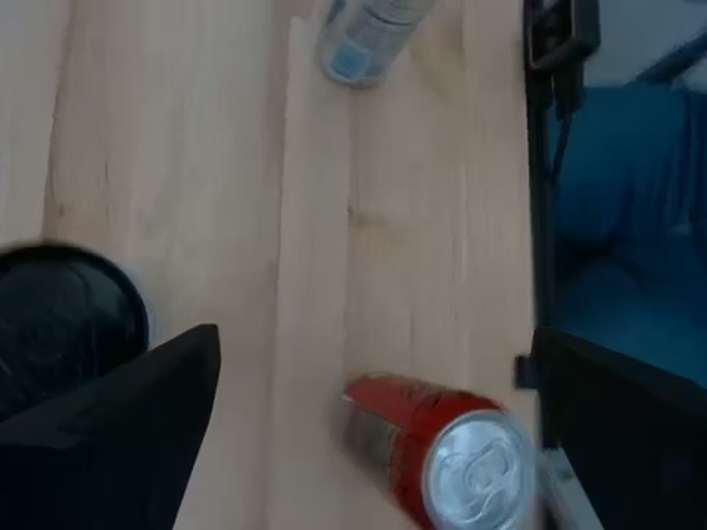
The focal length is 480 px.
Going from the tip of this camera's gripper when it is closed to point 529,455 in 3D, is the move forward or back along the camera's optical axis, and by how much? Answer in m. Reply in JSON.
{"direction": "forward", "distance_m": 0.099}

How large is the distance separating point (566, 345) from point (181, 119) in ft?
0.911

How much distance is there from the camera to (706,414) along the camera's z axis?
0.067 m

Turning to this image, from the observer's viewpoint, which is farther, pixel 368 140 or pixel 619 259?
pixel 619 259

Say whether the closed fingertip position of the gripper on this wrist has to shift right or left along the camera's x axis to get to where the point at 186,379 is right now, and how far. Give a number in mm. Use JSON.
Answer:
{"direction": "left", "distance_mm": 38}

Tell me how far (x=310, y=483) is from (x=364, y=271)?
14.1 cm

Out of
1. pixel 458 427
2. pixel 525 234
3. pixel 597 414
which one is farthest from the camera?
pixel 525 234

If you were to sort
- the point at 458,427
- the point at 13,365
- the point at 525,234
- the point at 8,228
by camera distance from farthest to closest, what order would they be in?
the point at 525,234
the point at 8,228
the point at 458,427
the point at 13,365

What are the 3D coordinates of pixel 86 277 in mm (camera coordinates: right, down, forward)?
(-77, 4, 134)

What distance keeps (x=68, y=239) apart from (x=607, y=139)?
657mm

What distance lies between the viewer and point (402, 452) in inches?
8.12

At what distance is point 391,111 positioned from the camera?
35.1cm

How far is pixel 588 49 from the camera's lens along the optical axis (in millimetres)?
351

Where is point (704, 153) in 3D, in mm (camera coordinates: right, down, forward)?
(489, -155, 668)

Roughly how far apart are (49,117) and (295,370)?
0.696ft

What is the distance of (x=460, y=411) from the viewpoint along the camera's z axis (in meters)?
0.204

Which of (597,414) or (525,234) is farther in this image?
(525,234)

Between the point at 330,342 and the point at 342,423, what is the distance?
5.2cm

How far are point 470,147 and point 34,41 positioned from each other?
0.298 m

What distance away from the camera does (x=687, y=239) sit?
26.30 inches

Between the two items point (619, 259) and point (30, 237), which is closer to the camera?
point (30, 237)

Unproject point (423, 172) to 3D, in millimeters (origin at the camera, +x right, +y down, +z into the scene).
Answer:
(51, -68, 353)

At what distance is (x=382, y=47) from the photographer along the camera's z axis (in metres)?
0.294

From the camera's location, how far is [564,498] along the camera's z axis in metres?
0.331

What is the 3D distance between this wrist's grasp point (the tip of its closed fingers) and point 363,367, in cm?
21.4

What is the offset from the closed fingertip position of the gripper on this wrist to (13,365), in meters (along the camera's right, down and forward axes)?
(-0.100, 0.007, 0.016)

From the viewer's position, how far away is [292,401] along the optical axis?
30.0 centimetres
